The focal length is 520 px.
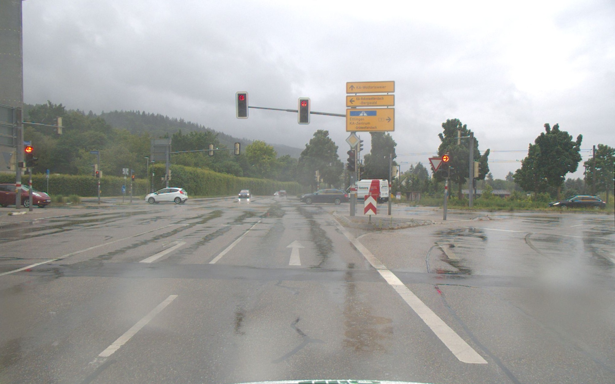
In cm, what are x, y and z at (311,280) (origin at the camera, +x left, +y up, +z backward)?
(2, -147, -867)

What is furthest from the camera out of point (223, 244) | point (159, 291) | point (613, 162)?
point (613, 162)

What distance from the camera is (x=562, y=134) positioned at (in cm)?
5697

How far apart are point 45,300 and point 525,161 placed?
75.4 metres

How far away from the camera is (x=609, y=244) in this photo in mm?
16758

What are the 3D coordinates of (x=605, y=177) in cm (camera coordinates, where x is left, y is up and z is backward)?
(-3890, 142, -6873)

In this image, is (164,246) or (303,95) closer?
(164,246)

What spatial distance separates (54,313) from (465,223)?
21.7m

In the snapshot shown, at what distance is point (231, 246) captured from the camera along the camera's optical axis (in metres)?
13.3

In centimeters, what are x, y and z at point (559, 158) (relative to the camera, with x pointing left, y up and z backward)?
(-2678, 314, -5616)

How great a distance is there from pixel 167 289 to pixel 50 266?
11.4 feet

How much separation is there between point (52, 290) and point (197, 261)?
10.5ft

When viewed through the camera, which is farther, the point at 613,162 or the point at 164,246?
the point at 613,162

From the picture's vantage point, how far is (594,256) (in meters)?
13.2

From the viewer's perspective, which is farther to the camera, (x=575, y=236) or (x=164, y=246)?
(x=575, y=236)

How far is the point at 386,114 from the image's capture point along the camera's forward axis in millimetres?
27629

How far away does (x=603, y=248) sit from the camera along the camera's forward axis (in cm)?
1557

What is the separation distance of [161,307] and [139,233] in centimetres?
1047

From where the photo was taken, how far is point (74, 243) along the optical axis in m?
13.8

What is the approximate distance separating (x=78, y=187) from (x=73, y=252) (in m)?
58.9

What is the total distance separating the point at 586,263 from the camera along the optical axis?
1201 centimetres

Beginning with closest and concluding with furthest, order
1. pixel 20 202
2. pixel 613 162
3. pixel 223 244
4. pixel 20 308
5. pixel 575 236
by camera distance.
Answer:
pixel 20 308, pixel 223 244, pixel 575 236, pixel 20 202, pixel 613 162

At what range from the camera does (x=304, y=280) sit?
8.61 meters
